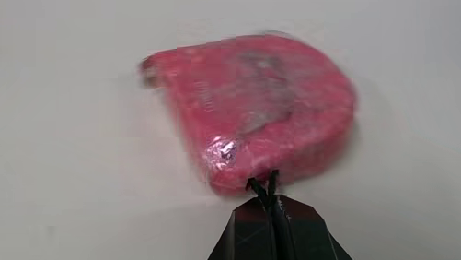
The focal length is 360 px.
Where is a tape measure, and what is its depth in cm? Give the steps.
Location: (259, 108)
Edge pixels: (178, 128), (352, 86)
Span in pixels = sqrt((352 - 178)^2 + (128 - 86)^2) = 179 px
Actual span: about 5.6 cm
Depth = focal length * actual span / span in pixels = 360 * 5.6 / 179 = 11.3 cm
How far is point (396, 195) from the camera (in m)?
0.104
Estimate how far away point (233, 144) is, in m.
0.098
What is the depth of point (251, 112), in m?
0.103
